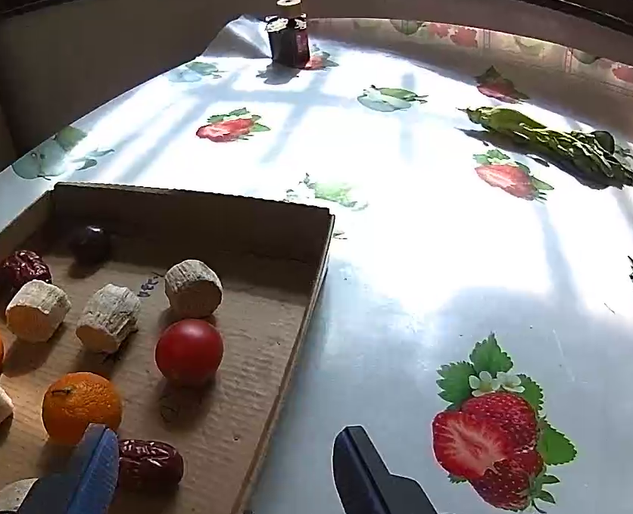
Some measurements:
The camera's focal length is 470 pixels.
[request] Pick the farther one: the small dark jar at x=289, y=34 or the table at x=420, y=282. Reply in plain English.
[reply] the small dark jar
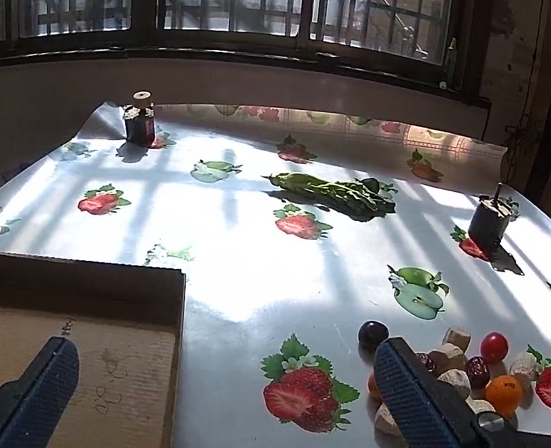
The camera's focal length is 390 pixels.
[request] Pick the farther one: the spot at pixel x=188, y=67 or the box at x=79, y=410. Reply in plain English.
[reply] the spot at pixel x=188, y=67
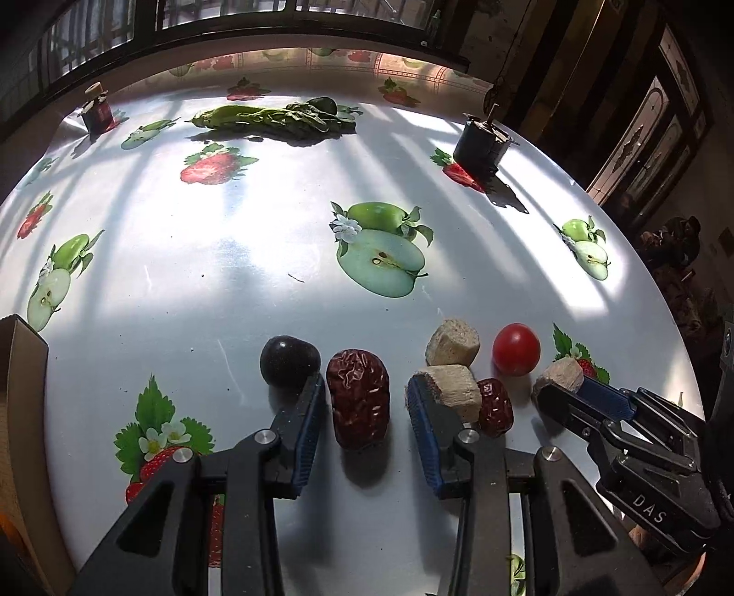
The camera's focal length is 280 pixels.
[request] Pick the farther one: the spot at pixel x=437, y=222 or the dark round plum at x=289, y=360. Reply in plain English.
[reply] the spot at pixel x=437, y=222
